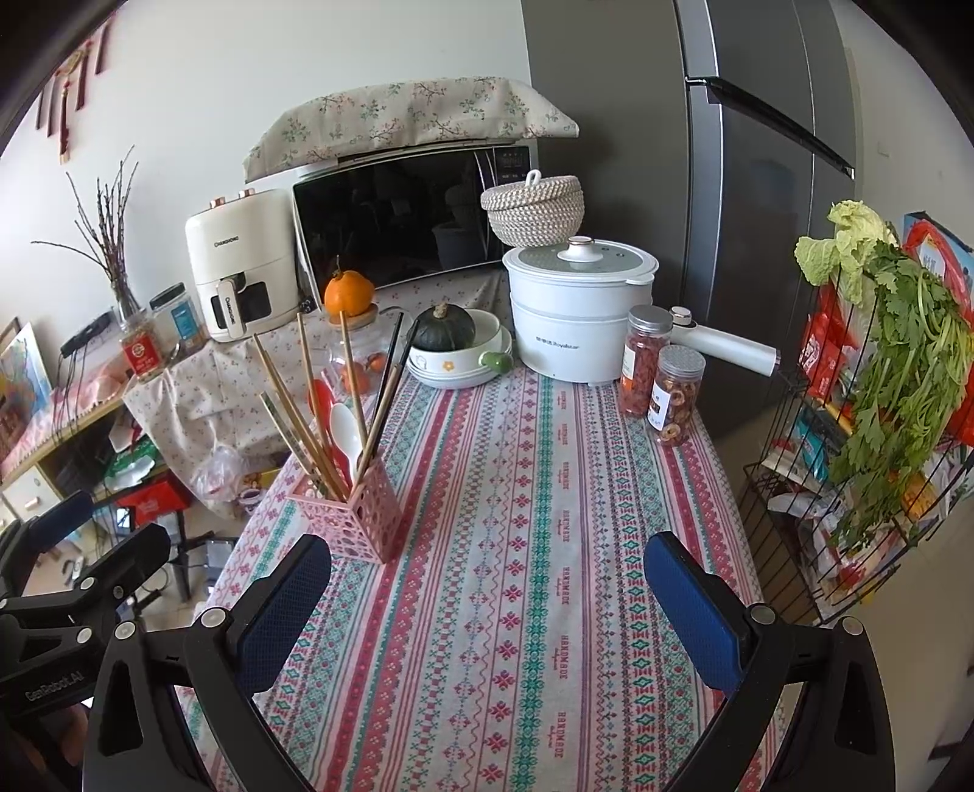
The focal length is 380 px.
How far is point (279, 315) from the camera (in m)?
0.653
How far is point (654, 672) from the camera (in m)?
0.242
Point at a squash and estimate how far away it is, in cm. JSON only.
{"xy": [444, 328], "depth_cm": 53.7}
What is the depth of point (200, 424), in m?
0.653
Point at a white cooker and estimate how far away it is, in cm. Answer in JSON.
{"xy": [576, 290], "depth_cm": 44.6}
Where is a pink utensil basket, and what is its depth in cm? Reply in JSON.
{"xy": [363, 526], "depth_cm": 32.2}
